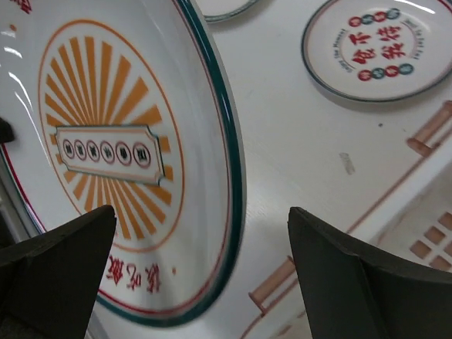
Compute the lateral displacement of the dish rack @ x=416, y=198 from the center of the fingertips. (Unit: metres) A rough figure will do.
right 0.15
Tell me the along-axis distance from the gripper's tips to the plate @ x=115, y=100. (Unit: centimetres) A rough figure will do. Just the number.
3
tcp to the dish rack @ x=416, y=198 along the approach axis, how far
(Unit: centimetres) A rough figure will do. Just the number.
4
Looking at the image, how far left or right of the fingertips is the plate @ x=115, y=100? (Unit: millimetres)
left 39
